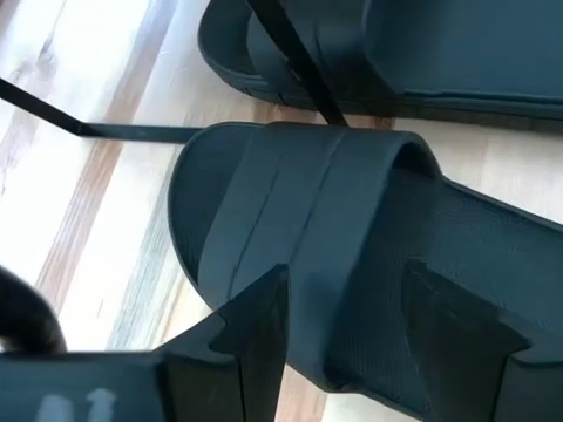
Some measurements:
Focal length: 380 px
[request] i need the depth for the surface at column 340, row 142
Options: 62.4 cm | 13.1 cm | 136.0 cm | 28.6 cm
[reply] 13.1 cm
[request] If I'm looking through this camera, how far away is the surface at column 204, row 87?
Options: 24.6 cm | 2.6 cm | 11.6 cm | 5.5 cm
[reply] 24.6 cm
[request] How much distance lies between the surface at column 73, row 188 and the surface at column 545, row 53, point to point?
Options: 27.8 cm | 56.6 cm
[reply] 27.8 cm
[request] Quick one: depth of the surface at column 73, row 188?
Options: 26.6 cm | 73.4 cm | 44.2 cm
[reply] 26.6 cm
